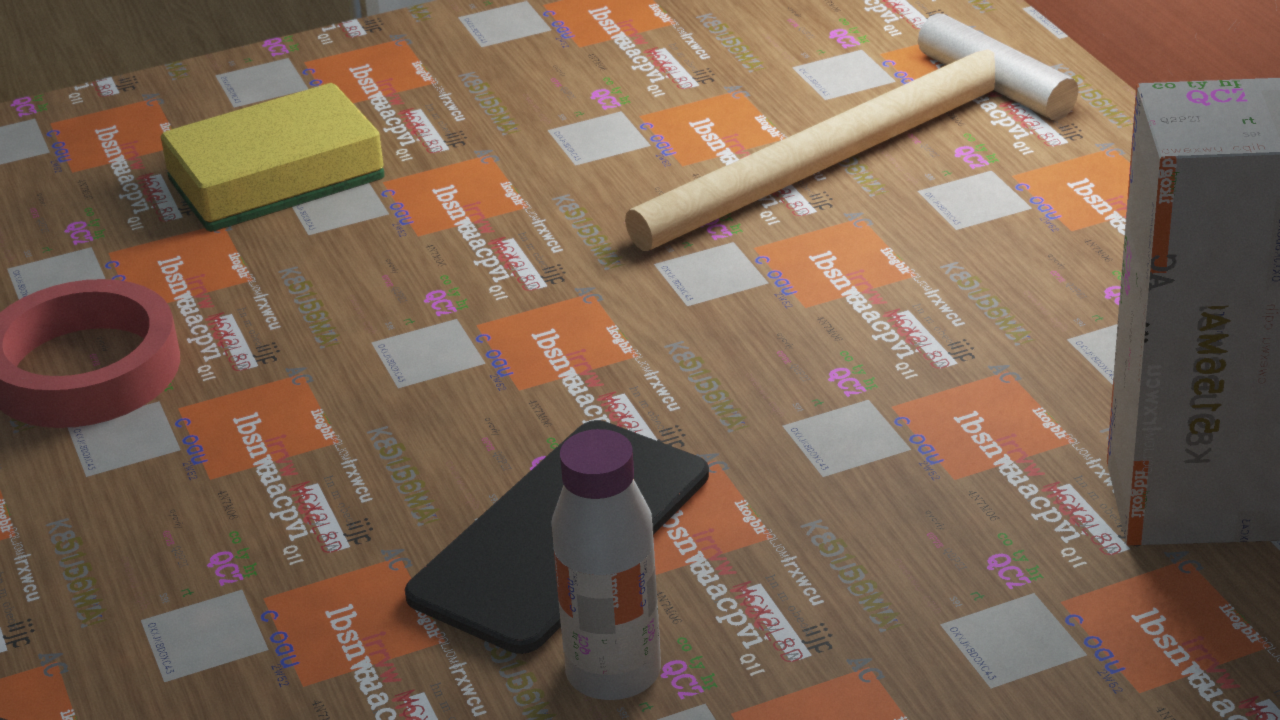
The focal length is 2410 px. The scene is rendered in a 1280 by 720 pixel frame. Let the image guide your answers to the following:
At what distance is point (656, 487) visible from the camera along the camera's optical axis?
1.149m

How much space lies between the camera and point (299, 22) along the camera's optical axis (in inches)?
120.31

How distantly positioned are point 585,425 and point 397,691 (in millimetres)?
193

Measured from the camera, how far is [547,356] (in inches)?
49.38

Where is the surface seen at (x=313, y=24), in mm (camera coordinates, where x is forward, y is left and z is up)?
(3049, 414, 425)

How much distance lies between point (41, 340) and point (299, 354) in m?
0.142

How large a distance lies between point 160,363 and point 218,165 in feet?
0.558

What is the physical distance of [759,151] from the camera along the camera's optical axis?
1364mm

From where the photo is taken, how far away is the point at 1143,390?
105.6 cm

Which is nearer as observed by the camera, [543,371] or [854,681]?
[854,681]

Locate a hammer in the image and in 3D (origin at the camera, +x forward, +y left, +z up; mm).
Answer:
[861, 128], at (1385, -127, 133)

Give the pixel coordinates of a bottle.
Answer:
(605,569)

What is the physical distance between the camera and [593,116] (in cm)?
145.3

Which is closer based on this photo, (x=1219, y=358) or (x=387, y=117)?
(x=1219, y=358)

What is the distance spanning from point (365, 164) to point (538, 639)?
41.9 centimetres

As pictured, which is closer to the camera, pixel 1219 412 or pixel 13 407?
pixel 1219 412

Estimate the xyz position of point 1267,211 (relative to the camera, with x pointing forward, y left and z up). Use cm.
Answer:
(100.1, -26.1, 6.2)

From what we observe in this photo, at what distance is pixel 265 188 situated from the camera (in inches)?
53.97

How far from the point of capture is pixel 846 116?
138.8cm
